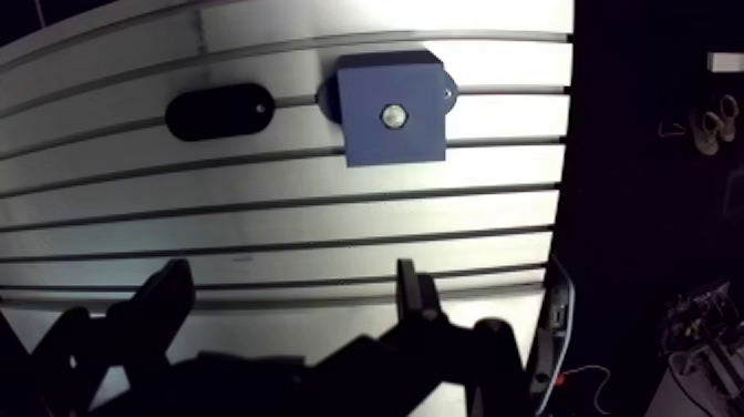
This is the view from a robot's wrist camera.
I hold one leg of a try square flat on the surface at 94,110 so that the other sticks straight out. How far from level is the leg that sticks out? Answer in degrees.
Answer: 90°
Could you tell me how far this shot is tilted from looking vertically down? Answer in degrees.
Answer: 29°
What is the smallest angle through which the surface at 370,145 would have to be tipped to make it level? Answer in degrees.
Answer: 1°
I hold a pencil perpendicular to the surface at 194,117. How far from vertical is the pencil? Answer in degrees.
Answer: 15°
